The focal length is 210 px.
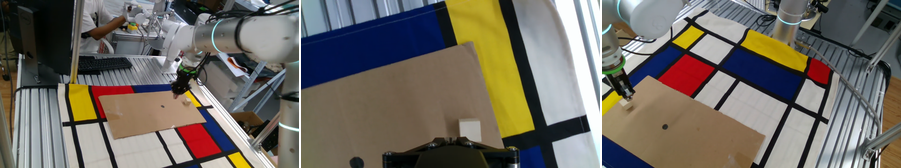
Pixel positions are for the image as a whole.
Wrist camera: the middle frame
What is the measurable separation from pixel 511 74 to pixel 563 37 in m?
0.102

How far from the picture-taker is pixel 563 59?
341 mm

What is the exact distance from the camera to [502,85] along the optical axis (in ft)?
1.119

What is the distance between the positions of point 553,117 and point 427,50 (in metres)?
0.231

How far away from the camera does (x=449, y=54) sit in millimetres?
338

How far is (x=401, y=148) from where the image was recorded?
1.104 feet

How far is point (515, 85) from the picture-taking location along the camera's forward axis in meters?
0.342

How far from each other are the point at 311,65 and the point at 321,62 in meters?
0.016

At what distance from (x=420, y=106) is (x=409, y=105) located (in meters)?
0.017

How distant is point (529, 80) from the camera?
0.342 meters

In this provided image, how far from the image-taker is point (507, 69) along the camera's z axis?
342mm

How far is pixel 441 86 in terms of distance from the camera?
1.106 ft

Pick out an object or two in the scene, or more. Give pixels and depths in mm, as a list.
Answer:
- block (469,129): 310 mm
- brown cardboard sheet (394,112): 336 mm

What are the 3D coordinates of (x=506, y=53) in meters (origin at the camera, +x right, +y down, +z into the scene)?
(0.087, -0.054, 0.342)

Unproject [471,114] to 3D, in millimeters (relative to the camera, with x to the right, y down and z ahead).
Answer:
(31, 43, 337)
